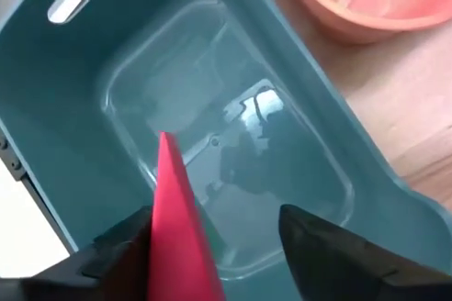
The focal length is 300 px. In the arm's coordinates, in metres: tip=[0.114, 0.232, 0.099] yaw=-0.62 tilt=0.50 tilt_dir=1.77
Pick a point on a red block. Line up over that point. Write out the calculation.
Red block: at (170, 211)
Spot straight below the gripper: (217, 219)
Offset right in the picture ≈ -0.007 m
Offset up in the picture ≈ 0.007 m
Picture right, in the arm's axes = (cos(yaw), sin(yaw)) = (cos(-0.62), sin(-0.62)) = (0.814, -0.581)
Picture up, in the arm's axes = (-sin(yaw), cos(yaw)) = (0.581, 0.814)
Move = offset right · picture right + offset up · picture up = -0.007 · (0.814, -0.581) + 0.007 · (0.581, 0.814) = (-0.002, 0.010) m
New position = tip + move = (0.114, 0.232) + (-0.002, 0.010) = (0.112, 0.242) m
Distance to move = √((-0.002)² + 0.010²) = 0.010 m
Already lined up (within 0.02 m)? 0.010 < 0.02, so yes
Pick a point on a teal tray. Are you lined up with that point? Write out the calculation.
Teal tray: at (32, 110)
Spot straight below the gripper: (217, 219)
Offset right in the picture ≈ -0.115 m
Offset up in the picture ≈ 0.052 m
Picture right, in the arm's axes = (cos(yaw), sin(yaw)) = (cos(-0.62), sin(-0.62)) = (0.814, -0.581)
Picture up, in the arm's axes = (-sin(yaw), cos(yaw)) = (0.581, 0.814)
Move = offset right · picture right + offset up · picture up = -0.115 · (0.814, -0.581) + 0.052 · (0.581, 0.814) = (-0.063, 0.109) m
New position = tip + move = (0.114, 0.232) + (-0.063, 0.109) = (0.051, 0.341) m
Distance to move = √((-0.063)² + 0.109²) = 0.126 m
Lined up (within 0.02 m)? 0.126 ≥ 0.02, so no
